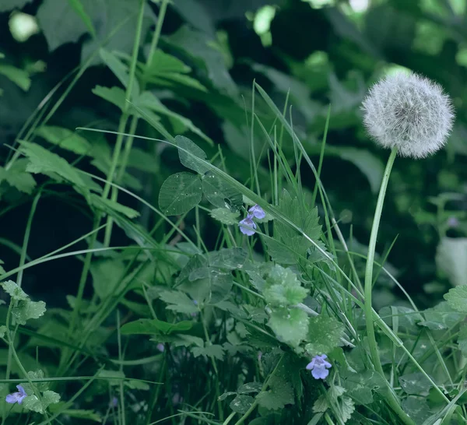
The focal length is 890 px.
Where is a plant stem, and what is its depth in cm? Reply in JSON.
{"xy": [369, 290], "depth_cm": 41.1}
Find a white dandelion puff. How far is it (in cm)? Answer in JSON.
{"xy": [409, 114], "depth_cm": 44.4}
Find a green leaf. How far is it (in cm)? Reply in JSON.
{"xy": [154, 327], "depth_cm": 47.7}
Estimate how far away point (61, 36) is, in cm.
62.3
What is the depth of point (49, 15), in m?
0.62
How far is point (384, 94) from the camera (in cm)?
45.2
